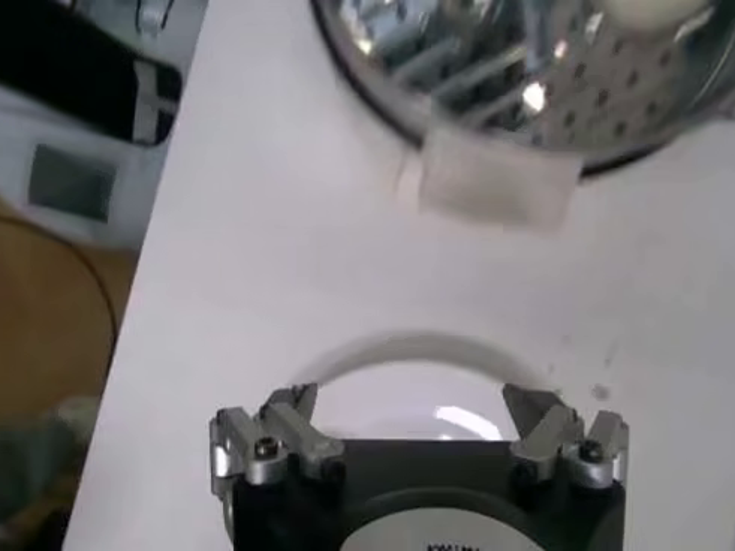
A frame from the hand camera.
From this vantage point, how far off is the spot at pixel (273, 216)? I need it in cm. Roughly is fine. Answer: 46 centimetres.
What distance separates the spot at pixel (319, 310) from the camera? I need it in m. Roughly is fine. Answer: 0.46 metres.
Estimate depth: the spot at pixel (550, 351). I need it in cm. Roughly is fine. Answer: 45 centimetres.
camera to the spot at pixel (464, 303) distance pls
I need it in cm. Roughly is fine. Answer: 45 centimetres.
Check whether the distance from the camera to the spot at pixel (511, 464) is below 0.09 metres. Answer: No.
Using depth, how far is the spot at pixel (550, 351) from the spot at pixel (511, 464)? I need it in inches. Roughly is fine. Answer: 13 inches.
